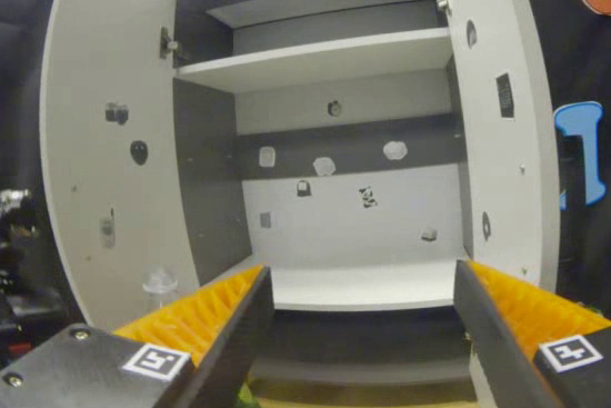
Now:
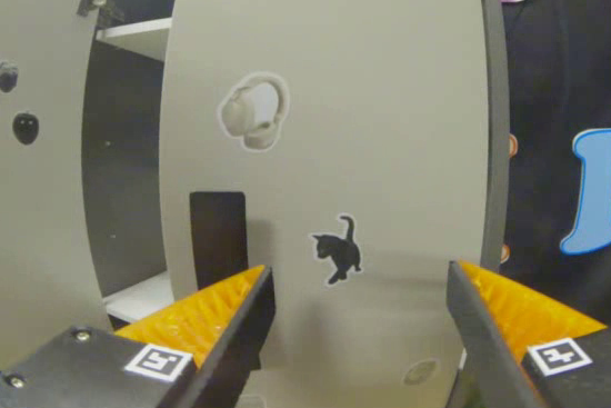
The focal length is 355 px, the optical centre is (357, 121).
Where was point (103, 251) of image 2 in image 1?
[196, 247]
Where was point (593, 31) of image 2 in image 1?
[559, 25]
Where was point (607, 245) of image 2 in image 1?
[597, 199]
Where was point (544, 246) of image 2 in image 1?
hidden
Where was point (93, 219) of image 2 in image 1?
[188, 221]
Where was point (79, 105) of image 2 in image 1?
[171, 129]
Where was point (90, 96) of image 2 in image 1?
[176, 122]
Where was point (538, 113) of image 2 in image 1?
hidden
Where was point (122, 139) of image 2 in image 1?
[200, 154]
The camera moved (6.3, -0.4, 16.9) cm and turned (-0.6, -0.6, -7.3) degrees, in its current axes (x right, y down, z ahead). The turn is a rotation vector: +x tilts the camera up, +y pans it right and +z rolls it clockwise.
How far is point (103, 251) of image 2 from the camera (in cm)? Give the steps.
Match in image 1: (196, 247)
Lens distortion: too large to triangulate
Depth ~ 39.7 cm
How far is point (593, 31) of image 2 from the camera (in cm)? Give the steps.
Match in image 1: (559, 25)
Lens distortion: too large to triangulate
Depth ~ 63.1 cm
